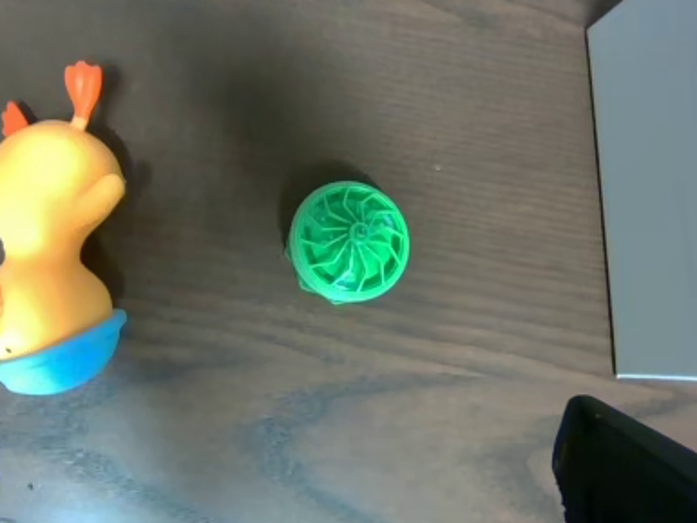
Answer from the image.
### Which side of the green ball, left or right in the camera view, faces away from the yellow duck?
Right

### Using pixel coordinates with the origin at the top-left corner, does the green ball have a larger x value than the yellow duck?
Yes

